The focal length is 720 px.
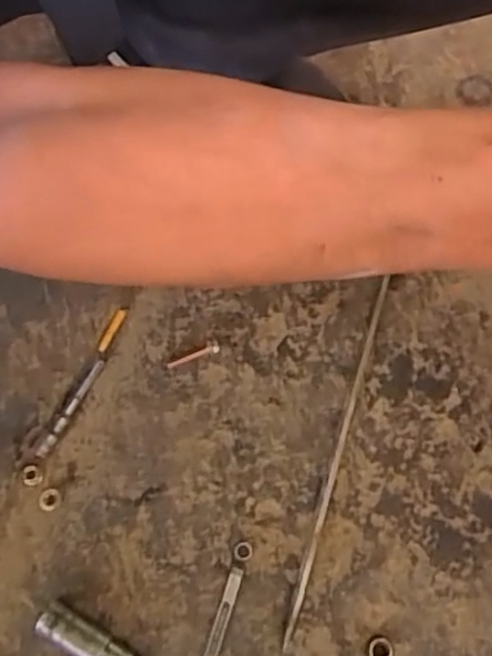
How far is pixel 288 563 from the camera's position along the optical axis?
520mm

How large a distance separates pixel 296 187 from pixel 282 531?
13.18 inches

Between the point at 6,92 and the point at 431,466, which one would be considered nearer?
the point at 6,92

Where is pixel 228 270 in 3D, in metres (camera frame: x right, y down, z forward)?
(-0.007, -0.022, 0.272)

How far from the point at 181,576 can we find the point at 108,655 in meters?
0.069

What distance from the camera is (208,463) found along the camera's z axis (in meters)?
0.542

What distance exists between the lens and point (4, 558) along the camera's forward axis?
0.528 metres

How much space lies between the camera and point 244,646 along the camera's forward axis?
1.656 feet

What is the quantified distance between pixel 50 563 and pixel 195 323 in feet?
0.669

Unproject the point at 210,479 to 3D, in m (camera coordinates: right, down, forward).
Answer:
(-0.026, 0.111, 0.538)

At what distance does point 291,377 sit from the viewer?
1.824ft

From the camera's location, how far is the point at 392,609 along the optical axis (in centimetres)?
51.1

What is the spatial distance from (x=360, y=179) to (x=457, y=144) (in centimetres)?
3.7

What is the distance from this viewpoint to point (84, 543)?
52.8 centimetres

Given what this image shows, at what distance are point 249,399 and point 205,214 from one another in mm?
314

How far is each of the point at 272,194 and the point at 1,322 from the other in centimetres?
35.5

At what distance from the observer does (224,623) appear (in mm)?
502

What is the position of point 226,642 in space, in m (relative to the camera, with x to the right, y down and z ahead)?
(-0.013, 0.215, 0.503)

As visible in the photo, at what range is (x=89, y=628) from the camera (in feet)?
1.612

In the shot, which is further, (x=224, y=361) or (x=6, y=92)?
(x=224, y=361)

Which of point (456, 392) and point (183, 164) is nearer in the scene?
point (183, 164)
